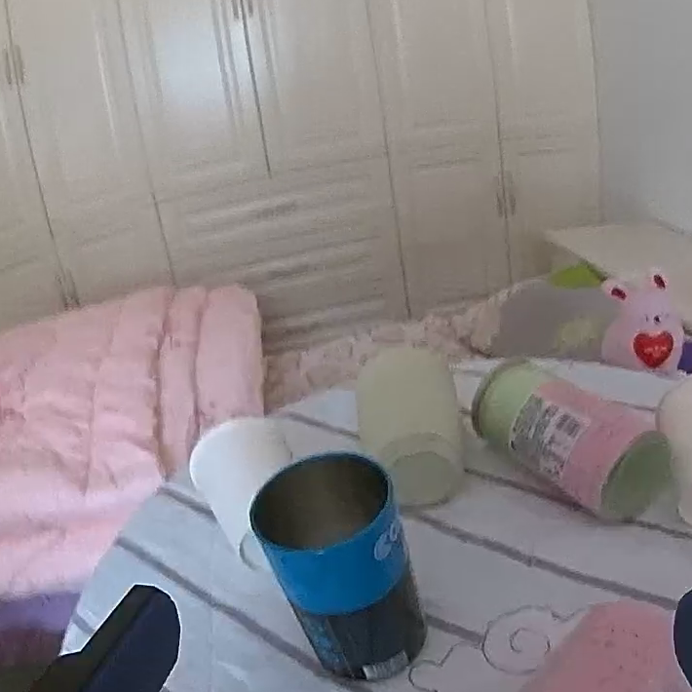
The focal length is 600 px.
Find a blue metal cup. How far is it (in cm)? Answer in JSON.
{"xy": [339, 566], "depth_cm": 24.4}
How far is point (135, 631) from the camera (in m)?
0.089
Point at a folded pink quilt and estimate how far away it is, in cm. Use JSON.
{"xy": [37, 459], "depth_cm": 81.6}
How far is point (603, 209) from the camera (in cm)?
211.9
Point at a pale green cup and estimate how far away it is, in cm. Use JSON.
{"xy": [412, 425], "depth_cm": 39.2}
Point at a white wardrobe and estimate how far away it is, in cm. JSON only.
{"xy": [261, 50], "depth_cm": 161.6}
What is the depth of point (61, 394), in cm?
101.8
